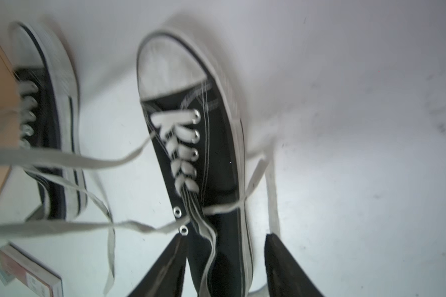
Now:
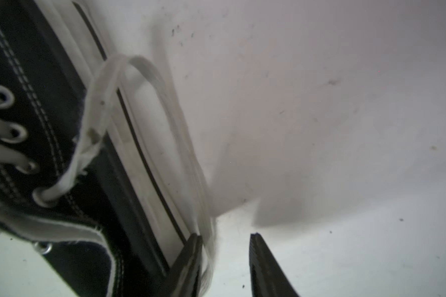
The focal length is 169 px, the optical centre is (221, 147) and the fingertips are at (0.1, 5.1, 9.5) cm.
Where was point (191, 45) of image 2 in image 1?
[291, 153]
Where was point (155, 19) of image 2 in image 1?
[274, 134]
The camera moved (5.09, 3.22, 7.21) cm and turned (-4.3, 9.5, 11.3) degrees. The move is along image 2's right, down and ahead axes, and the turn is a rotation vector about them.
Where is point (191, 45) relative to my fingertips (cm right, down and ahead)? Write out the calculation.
In image 1: (291, 153)
Lens distortion: small
Corrected for the turn = (291, 153) rotated by (4.3, -9.5, -11.3) degrees = (259, 130)
Parallax in y = 130 − 45 = 85 px
Pixels from centre = 130 − 147 = -17 px
Depth = (focal length × move down − pixels from centre × move ahead) / parallax = (169 × 3.22 − (-17) × 7.21) / 85 = (544.18 − (-122.57)) / 85 = 666.75 / 85 = 7.8 cm
Right of the camera ≈ -1.4 cm
Down from the camera ≈ -4.4 cm
Offset = (right, down, depth) − fingertips = (-1.4, -4.4, 7.8) − (0.1, 5.1, 9.5) = (-1.5, -9.5, -1.7) cm
Between the fingers? no
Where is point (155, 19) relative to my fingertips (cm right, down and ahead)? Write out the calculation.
In image 1: (274, 134)
Lens distortion: small
Corrected for the turn = (274, 134) rotated by (4.3, -9.5, -11.3) degrees = (240, 115)
Parallax in y = 115 − 19 = 96 px
Pixels from centre = 115 − 147 = -32 px
Depth = (focal length × move down − pixels from centre × move ahead) / parallax = (169 × 3.22 − (-32) × 7.21) / 96 = (544.18 − (-230.72)) / 96 = 774.9 / 96 = 8.1 cm
Right of the camera ≈ -3.2 cm
Down from the camera ≈ -5.7 cm
Offset = (right, down, depth) − fingertips = (-3.2, -5.7, 8.1) − (0.1, 5.1, 9.5) = (-3.3, -10.8, -1.4) cm
Between the fingers? no
